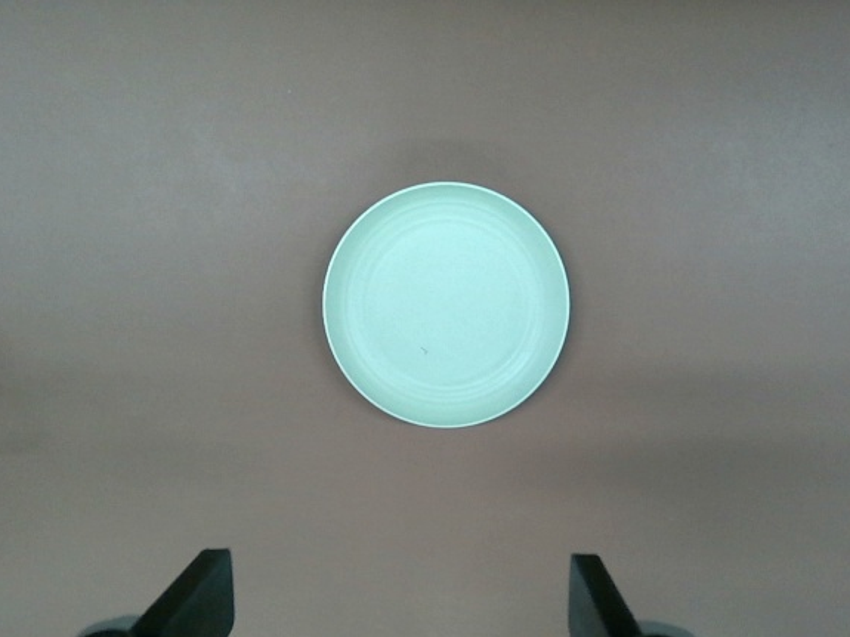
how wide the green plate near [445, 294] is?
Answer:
22.7cm, roughly.
